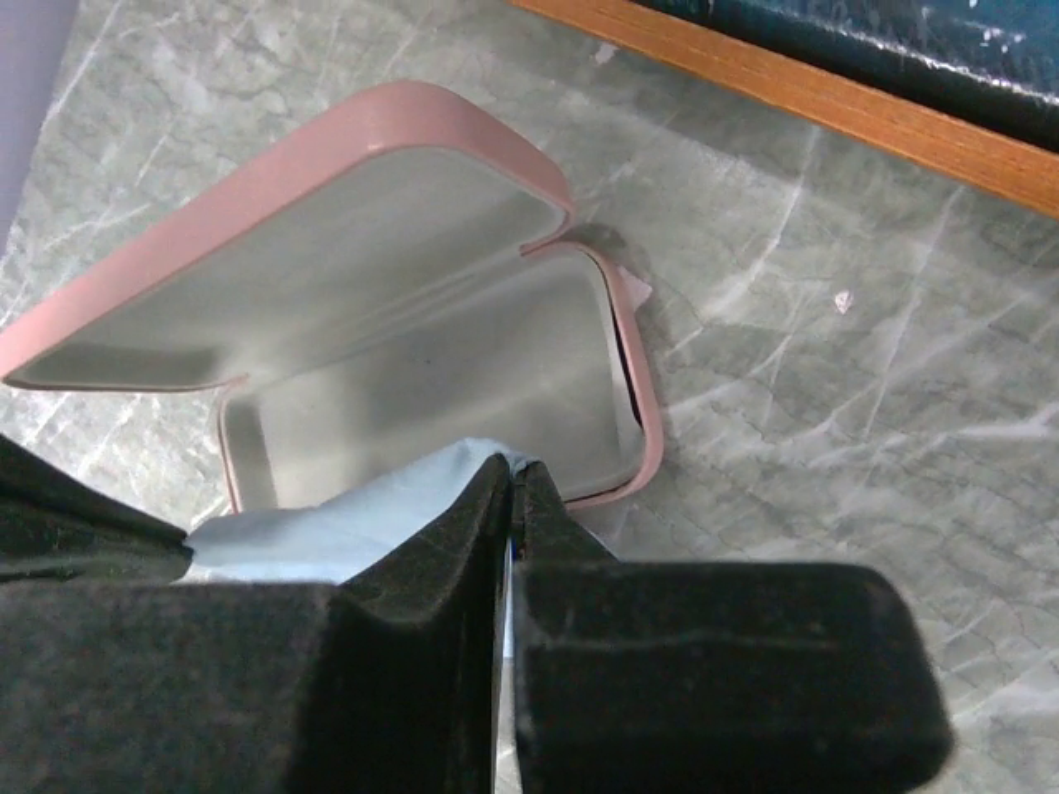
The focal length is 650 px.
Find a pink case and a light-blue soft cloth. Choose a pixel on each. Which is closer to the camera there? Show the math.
Pink case: pixel (384, 305), depth ≈ 20.3 cm
Light-blue soft cloth: pixel (328, 541), depth ≈ 18.2 cm
Depths: 18.2 < 20.3
Closer to the camera: light-blue soft cloth
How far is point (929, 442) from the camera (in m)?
0.144
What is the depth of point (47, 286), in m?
0.331
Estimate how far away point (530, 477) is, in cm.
12.9
